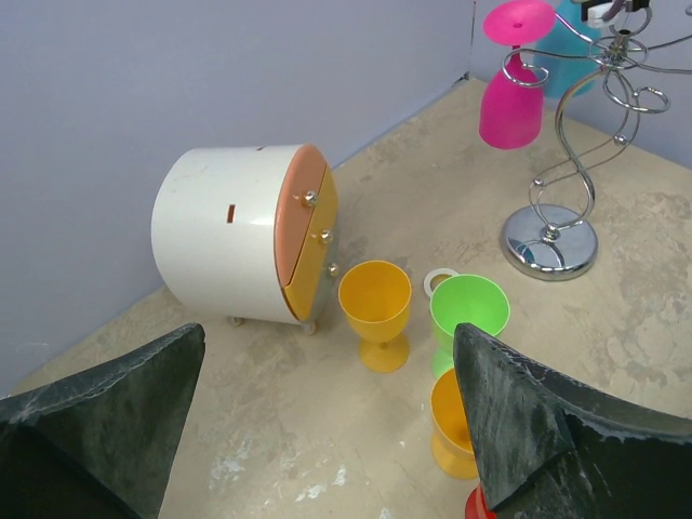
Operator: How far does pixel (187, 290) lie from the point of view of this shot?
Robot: I'd estimate 539 millimeters.
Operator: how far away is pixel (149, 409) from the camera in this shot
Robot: Estimated at 107 millimeters.
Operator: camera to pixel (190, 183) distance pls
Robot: It's about 513 millimeters away.
